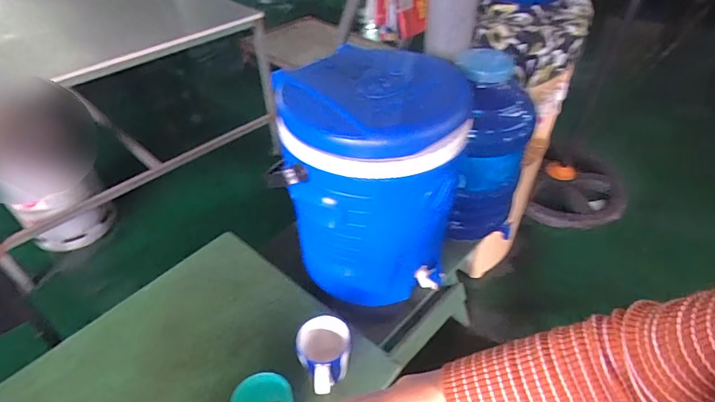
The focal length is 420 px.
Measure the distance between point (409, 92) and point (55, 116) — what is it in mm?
1625

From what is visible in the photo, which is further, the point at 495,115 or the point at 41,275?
the point at 41,275

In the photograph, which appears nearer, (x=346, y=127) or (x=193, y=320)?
(x=346, y=127)

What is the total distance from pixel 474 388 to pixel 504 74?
2.272ft

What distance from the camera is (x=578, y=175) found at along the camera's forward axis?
2132 mm

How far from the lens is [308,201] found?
68.3 cm

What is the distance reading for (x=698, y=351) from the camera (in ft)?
0.874

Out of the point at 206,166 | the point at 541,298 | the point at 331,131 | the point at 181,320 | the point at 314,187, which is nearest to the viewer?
the point at 331,131

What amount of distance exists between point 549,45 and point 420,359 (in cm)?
103.4

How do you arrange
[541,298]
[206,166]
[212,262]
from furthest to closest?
1. [206,166]
2. [541,298]
3. [212,262]

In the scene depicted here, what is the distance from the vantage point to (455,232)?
102.8 centimetres

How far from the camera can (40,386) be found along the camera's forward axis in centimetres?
73.5

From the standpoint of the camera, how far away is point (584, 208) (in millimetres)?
2072

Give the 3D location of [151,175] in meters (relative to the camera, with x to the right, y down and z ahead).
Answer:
(-0.905, -0.114, 1.907)

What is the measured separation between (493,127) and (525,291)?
3.491 feet

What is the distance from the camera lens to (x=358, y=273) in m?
0.782

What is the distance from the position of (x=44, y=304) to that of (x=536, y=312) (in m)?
1.858

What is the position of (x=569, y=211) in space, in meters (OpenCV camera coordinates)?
(1.031, 0.048, 2.016)

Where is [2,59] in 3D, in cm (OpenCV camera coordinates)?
(-130.1, -52.1, 160.4)

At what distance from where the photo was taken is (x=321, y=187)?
2.111 feet

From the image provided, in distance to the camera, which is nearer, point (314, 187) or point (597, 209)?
point (314, 187)

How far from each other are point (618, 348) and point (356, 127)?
401mm

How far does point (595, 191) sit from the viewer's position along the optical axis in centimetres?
215.6
